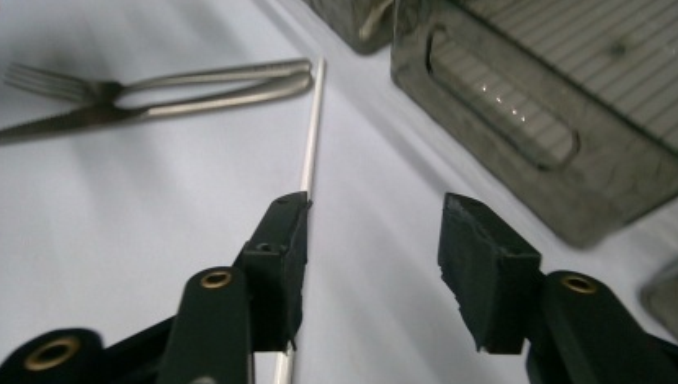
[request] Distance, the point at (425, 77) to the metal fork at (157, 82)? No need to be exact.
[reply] 18 centimeters
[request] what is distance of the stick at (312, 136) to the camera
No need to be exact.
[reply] 22 centimeters
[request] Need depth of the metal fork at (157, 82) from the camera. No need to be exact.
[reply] 24 centimeters
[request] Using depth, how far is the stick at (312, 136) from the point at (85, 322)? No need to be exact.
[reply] 15 centimeters
